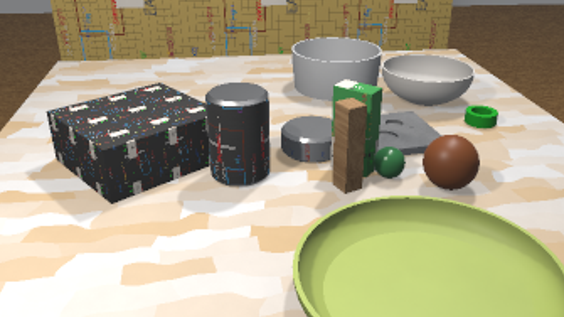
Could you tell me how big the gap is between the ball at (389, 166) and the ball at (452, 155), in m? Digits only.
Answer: 0.022
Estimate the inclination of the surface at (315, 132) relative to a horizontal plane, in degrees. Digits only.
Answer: 2
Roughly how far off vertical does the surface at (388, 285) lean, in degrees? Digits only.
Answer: 90
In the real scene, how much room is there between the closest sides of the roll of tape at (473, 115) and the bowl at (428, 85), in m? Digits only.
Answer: 0.027
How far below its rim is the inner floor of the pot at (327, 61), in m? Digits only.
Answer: 0.067
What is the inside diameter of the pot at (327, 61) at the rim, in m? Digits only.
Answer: 0.153
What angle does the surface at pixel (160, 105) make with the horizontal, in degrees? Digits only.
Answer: 0
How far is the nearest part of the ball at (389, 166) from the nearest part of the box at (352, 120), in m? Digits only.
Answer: 0.028
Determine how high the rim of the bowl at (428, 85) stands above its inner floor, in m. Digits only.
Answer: 0.055
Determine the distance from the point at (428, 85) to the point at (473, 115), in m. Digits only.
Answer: 0.084
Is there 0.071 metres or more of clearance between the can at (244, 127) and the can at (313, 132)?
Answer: no
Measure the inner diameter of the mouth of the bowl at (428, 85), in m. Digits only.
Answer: 0.149
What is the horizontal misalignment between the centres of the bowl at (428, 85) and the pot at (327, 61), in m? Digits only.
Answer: 0.162
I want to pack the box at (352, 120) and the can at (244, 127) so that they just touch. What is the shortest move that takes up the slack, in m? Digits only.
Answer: 0.080
